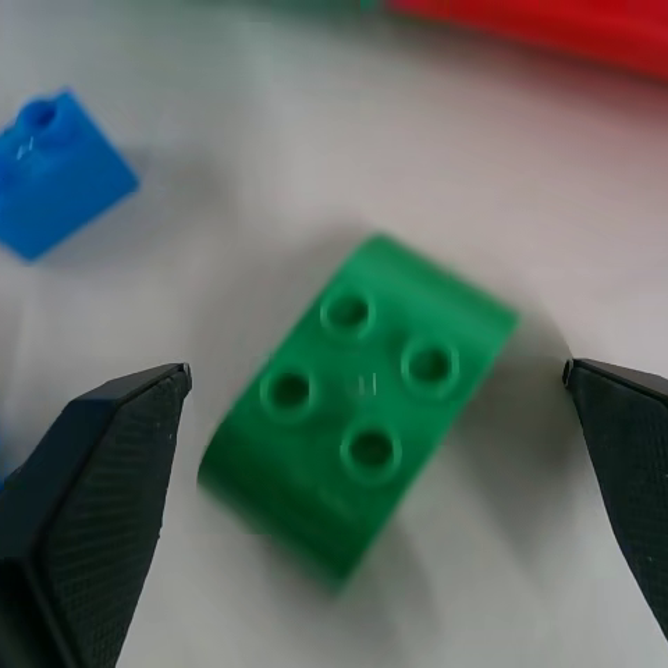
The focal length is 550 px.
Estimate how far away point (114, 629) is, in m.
0.07
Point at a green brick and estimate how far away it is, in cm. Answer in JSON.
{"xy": [362, 404], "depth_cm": 9.2}
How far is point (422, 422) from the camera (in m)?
0.09
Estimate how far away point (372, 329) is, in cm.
9.7
